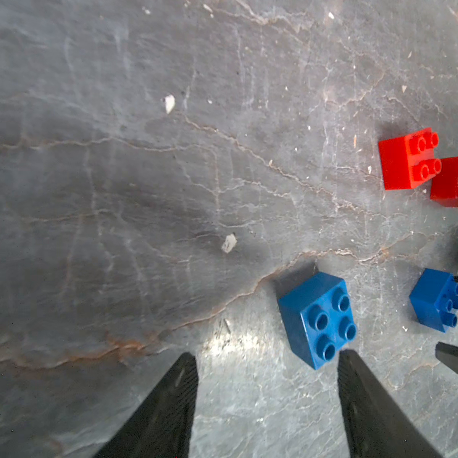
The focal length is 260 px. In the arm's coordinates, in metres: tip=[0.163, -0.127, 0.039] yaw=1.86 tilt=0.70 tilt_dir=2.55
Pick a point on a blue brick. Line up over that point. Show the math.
Blue brick: at (317, 315)
Spot straight below the gripper: (230, 334)
Gap right in the picture ≈ 0.034 m
Gap up in the picture ≈ 0.008 m
Picture right, in the arm's axes = (cos(yaw), sin(yaw)) = (cos(1.86), sin(1.86)) = (-0.285, 0.958)
Picture up, in the arm's axes = (-sin(yaw), cos(yaw)) = (-0.958, -0.285)
Move = gap right * picture right + gap up * picture up = 0.034 * (-0.285, 0.958) + 0.008 * (-0.958, -0.285) = (-0.017, 0.030) m
New position = tip + move = (0.163, -0.127) + (-0.017, 0.030) = (0.146, -0.097) m
Length of the move = sqrt((-0.017)^2 + 0.030^2) = 0.034 m
Lined up already (within 0.02 m)? 0.034 >= 0.02, so no
